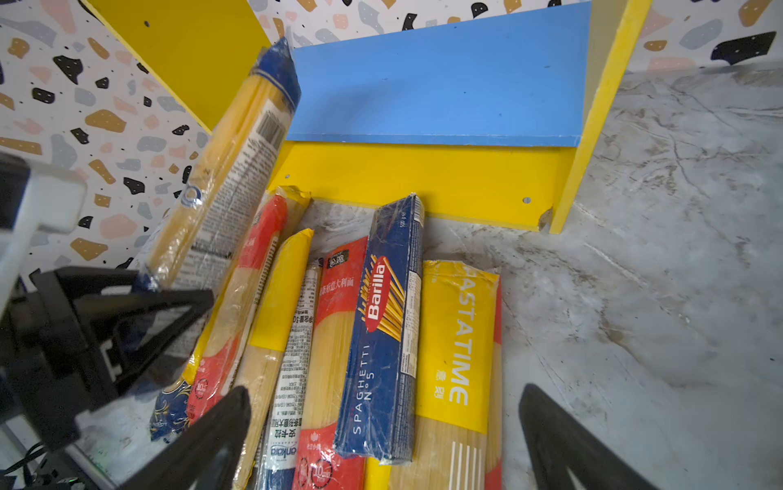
Estimate the camera-relative 3D coordinates of the Barilla pack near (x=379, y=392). Units: m. Axes: x right, y down, z forward.
(-0.005, 0.120, 0.236)
